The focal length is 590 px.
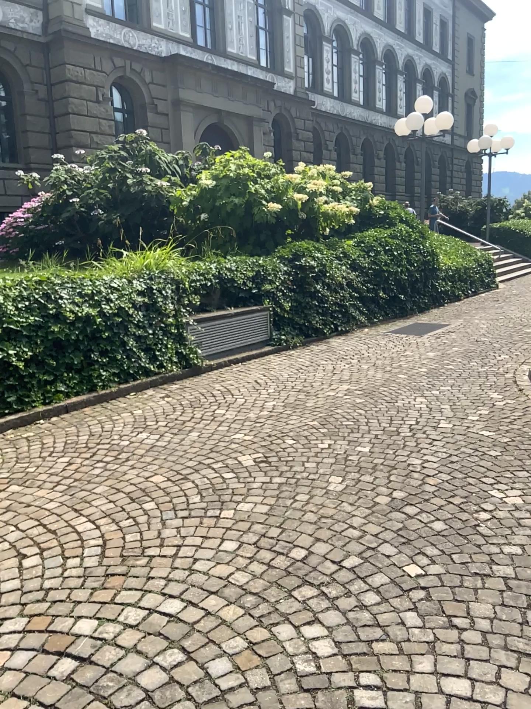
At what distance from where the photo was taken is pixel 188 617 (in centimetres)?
239

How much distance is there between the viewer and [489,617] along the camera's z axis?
2340mm

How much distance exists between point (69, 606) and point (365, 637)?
123 cm

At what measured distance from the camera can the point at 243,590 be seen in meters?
2.58

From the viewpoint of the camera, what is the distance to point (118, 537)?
305cm

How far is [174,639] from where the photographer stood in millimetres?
2268

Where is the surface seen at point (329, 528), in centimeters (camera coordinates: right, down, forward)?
(34, 96, 309)

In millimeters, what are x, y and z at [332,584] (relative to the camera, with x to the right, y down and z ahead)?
(299, 1051, 2605)

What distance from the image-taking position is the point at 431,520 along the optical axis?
3117mm

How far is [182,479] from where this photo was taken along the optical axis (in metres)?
3.84

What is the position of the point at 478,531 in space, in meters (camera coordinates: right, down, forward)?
(1.09, 0.94, 2.98)

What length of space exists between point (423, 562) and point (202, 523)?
1172 mm

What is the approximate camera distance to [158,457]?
14.1 feet

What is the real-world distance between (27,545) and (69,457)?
1.44 meters

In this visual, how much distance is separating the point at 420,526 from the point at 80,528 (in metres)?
1.80

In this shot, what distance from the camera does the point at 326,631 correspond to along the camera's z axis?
230cm
